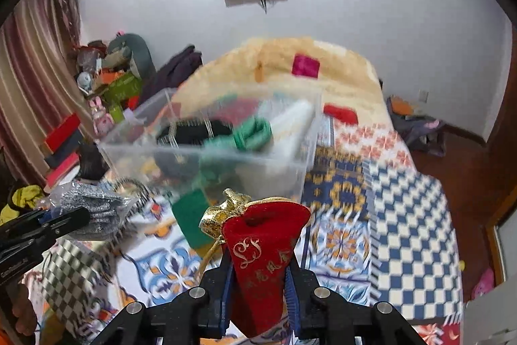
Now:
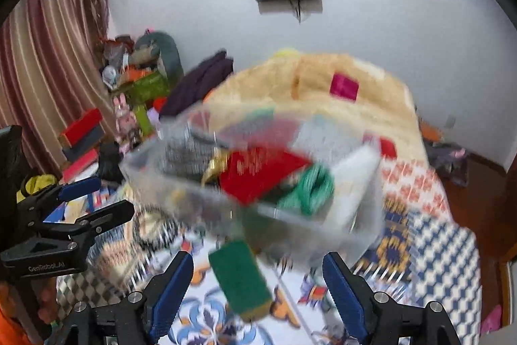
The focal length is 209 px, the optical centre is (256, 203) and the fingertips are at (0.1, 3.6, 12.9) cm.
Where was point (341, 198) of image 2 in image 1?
[281, 141]
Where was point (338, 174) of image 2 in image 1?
[279, 124]
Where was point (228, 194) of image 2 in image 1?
[178, 145]
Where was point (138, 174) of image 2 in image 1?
[113, 148]
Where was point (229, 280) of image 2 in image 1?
[187, 223]
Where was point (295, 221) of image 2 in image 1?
[232, 156]
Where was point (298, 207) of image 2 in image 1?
[234, 145]
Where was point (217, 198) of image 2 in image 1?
[172, 152]
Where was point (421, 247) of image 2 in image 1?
[378, 191]
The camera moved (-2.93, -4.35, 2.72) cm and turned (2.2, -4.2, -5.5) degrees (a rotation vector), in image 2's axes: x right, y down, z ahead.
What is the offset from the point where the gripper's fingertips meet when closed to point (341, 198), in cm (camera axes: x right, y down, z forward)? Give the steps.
Match in image 1: (281, 141)
Lens distortion: small
With the camera's turn undone = (281, 141) rotated by (-2.2, 4.2, 5.5) degrees = (302, 152)
Shift in y = 152 - 198 = -46 px
Pixels from centre = 152 - 203 = -51 px
Depth = (focal length * move down - pixels from centre * move ahead) / shift = (209 * (-4.35) - (-51) * 2.72) / (-46) = (-909.15 - (-138.72)) / (-46) = -770.43 / (-46) = 16.7 cm
Right of the camera ~ 7.3 cm
Down from the camera ~ -0.4 cm
From the fingertips = (right, down, depth) - fingertips = (7.3, -0.4, 16.7) - (0.1, 3.6, 12.9) = (7.2, -4.0, 3.8) cm
Is that point where the fingertips would close? no
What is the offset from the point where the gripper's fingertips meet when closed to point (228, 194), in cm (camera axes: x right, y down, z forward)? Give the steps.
Match in image 1: (178, 145)
Lens distortion: too large to triangulate
Depth ~ 15.2 cm
Right of the camera = (x - centre x) * depth / focal length = (228 - 256) * 15.2 / 209 = -2.0 cm
Down from the camera = (y - centre y) * depth / focal length = (194 - 203) * 15.2 / 209 = -0.7 cm
From the fingertips = (right, down, depth) - fingertips = (-2.0, -0.7, 15.2) - (0.1, 3.6, 12.9) = (-2.1, -4.3, 2.3) cm
Is that point where the fingertips would close? no
